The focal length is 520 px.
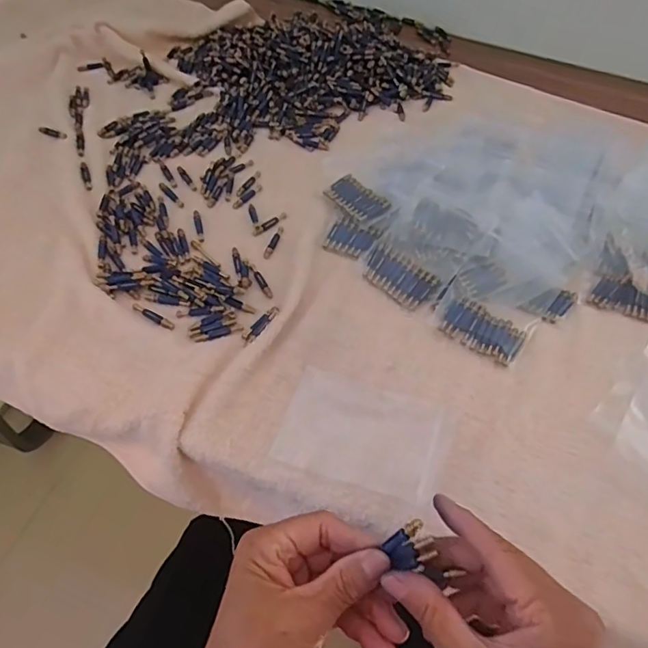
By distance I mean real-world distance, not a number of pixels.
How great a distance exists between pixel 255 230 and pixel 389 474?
261 mm

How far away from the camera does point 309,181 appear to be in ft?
1.779

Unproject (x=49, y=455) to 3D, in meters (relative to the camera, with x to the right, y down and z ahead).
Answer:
(-0.579, 0.278, 1.107)

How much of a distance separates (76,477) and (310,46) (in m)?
0.931

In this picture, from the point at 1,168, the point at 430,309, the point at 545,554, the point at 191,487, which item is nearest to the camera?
the point at 545,554

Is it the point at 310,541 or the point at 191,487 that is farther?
the point at 191,487

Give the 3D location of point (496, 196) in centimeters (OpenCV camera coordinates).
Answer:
(16.6, -12.3, 50.5)

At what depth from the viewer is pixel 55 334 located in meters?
0.412

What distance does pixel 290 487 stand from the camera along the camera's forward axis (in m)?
0.362

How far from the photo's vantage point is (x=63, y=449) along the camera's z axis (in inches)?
43.74

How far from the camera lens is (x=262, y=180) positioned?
545mm

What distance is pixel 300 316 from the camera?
44.3cm

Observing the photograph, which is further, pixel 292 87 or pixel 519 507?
pixel 292 87

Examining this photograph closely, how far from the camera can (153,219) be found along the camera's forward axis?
499mm

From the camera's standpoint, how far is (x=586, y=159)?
1.803 feet

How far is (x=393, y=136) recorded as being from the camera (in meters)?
0.584

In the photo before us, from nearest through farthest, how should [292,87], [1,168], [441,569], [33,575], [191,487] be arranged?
[441,569], [191,487], [1,168], [292,87], [33,575]

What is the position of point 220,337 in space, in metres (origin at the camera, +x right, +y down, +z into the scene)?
(-0.084, 0.011, 0.426)

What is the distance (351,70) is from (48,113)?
0.357 metres

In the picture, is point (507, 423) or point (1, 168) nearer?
point (507, 423)

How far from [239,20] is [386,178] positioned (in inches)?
14.27

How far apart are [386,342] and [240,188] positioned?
23.0 centimetres

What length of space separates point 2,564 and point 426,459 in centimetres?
99.3
